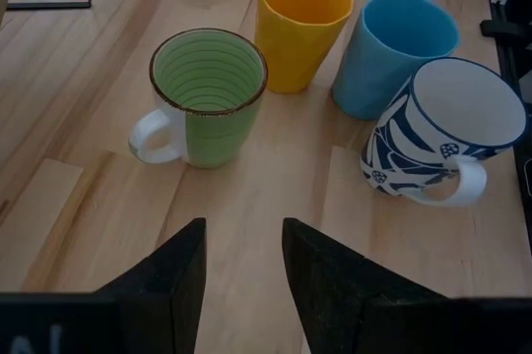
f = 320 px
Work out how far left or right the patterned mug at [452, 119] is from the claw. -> right 18 cm
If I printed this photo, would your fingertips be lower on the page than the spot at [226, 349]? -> no
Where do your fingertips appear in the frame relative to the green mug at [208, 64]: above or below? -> below
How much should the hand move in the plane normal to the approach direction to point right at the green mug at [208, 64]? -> left 2 cm, up 6 cm
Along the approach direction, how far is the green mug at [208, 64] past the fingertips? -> 19 cm
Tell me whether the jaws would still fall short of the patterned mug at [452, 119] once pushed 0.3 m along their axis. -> no
